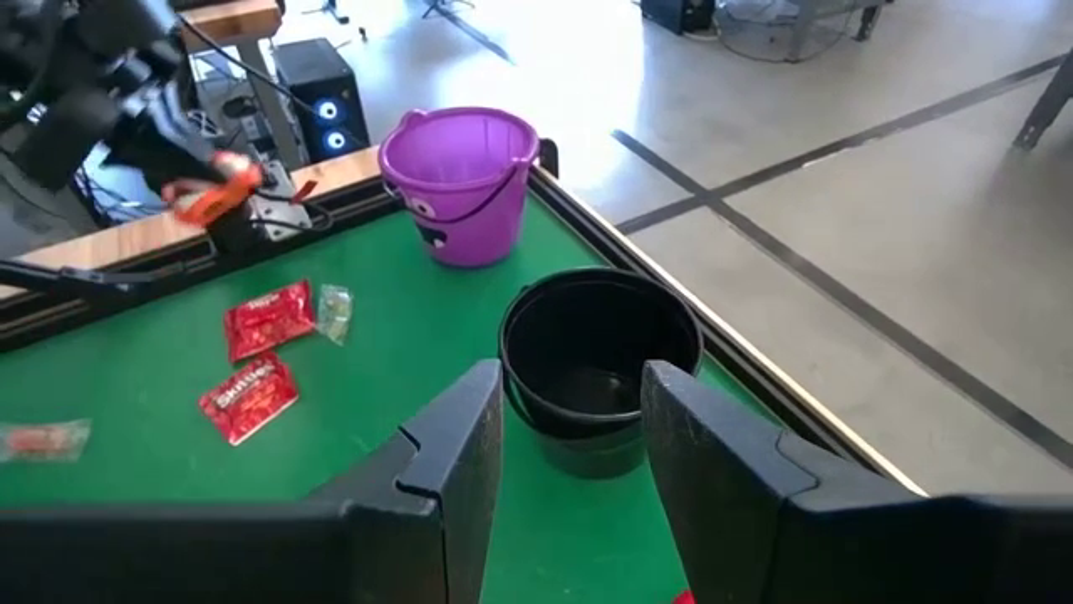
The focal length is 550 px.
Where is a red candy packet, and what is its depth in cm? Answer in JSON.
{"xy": [265, 321], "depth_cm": 56.7}
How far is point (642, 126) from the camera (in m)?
2.573
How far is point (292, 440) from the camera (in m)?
0.477
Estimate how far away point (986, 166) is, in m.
2.201
